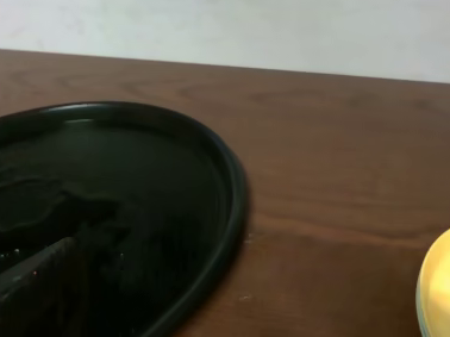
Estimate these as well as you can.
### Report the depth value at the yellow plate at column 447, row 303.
Close to 26.3 cm.

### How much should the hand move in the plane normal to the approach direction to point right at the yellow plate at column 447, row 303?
You'd move 12.4 cm to the right and 15.1 cm down.

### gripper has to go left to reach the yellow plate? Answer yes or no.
No.

